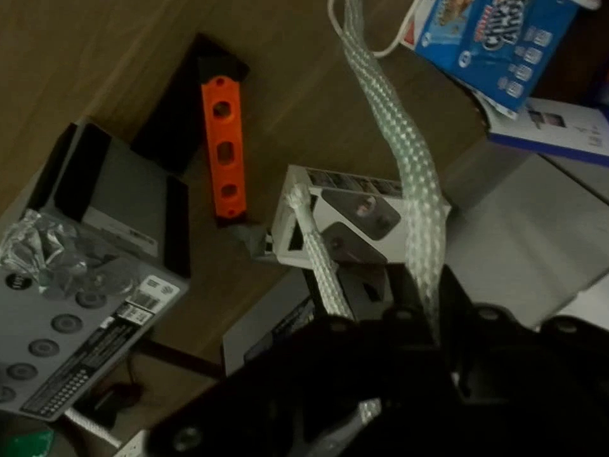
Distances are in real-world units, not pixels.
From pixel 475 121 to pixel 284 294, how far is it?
14.95 inches

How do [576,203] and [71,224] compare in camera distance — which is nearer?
[71,224]

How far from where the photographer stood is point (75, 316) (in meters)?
0.438

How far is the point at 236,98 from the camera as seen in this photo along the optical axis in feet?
1.740

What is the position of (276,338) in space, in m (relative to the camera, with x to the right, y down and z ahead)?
(-0.040, 0.158, 0.672)

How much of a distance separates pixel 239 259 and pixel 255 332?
0.383ft

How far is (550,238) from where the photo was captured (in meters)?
0.611

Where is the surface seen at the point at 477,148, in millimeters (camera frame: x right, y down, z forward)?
(261, -121, 686)

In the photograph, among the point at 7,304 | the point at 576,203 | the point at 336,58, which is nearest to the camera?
the point at 7,304

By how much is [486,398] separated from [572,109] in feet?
1.422

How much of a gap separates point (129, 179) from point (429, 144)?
0.404m

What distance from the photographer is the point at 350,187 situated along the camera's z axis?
2.011ft

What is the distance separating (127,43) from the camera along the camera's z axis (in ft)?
1.666

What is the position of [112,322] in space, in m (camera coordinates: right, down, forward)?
(-0.180, 0.089, 0.451)

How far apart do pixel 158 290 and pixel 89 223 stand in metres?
0.084

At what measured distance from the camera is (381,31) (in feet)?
1.818

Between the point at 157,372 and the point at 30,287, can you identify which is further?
the point at 157,372

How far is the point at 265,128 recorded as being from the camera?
0.596m

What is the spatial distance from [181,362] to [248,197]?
342 mm

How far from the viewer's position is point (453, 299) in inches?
5.41

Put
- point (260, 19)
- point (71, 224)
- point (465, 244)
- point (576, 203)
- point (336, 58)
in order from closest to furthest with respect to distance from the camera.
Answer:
point (71, 224) < point (260, 19) < point (336, 58) < point (576, 203) < point (465, 244)

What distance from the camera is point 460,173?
0.706m
